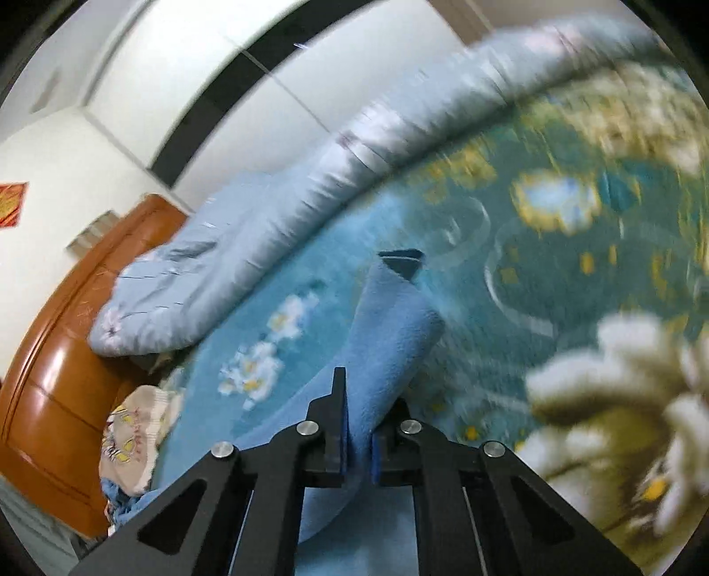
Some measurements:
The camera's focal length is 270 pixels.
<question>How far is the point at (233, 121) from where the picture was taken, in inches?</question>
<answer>Around 48.3 in.</answer>
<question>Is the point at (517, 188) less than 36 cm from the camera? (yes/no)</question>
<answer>yes</answer>
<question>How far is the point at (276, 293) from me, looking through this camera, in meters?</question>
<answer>0.417 m, roughly.</answer>
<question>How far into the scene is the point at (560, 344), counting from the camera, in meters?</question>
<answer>0.109 m or so.</answer>
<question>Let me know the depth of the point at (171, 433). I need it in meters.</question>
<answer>Approximately 0.430 m.</answer>
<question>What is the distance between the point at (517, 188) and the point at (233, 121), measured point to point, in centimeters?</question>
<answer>About 166.4 cm, straight-line.</answer>
